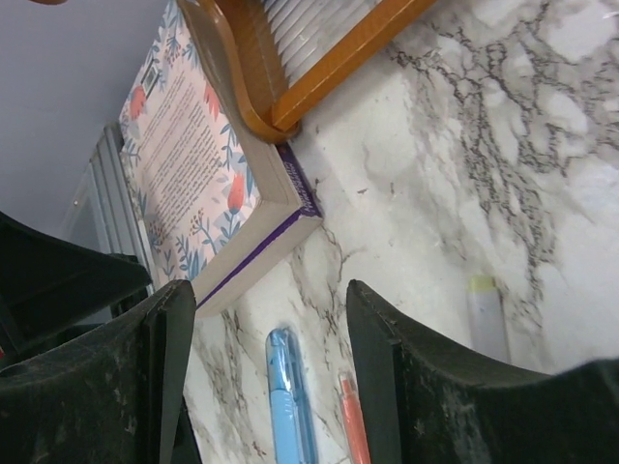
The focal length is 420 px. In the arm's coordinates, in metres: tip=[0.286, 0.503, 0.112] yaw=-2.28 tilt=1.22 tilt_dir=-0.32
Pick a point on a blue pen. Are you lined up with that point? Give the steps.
Blue pen: pixel (289, 396)
Going straight down, the gripper lands at: (406, 293)
Error right in the picture ≈ -0.077 m
Error up in the picture ≈ -0.059 m
Picture right, in the arm's axes = (cos(yaw), sin(yaw)) = (cos(-2.28), sin(-2.28)) = (-0.651, -0.759)
Picture up, in the arm's axes = (-sin(yaw), cos(yaw)) = (0.759, -0.651)
Move = error right × picture right + error up × picture up = -0.077 × (-0.651, -0.759) + (-0.059) × (0.759, -0.651) = (0.005, 0.097) m
Target = tip + move = (0.286, 0.503) + (0.005, 0.097) = (0.291, 0.600) m
Distance to move = √(0.005² + 0.097²) = 0.097 m
Lined up (within 0.02 m)? 0.097 ≥ 0.02, so no
